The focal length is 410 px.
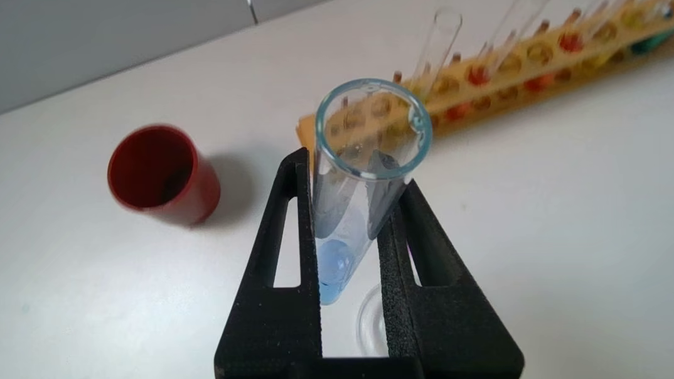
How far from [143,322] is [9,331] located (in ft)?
0.47

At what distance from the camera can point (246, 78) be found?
0.47 meters

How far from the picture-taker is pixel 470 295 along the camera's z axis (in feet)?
0.27

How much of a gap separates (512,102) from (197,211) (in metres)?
0.34

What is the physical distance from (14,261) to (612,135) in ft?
2.12

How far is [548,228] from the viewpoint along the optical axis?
16.00 inches

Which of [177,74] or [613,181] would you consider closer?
[613,181]

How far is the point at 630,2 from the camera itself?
387 mm

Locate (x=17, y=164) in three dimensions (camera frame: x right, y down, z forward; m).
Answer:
(-0.376, -0.029, 0.446)

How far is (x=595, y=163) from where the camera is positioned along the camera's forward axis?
1.392 ft

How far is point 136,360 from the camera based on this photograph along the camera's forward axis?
0.38 m

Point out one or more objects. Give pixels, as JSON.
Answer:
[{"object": "tube", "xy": [343, 229]}]

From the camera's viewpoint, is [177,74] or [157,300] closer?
[157,300]

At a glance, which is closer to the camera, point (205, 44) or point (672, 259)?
point (672, 259)

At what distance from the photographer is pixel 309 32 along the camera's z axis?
482 mm

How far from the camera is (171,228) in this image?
41.8 cm

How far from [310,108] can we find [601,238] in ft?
1.04

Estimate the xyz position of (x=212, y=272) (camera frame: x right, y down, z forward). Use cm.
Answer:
(-12.6, 8.3, 40.4)
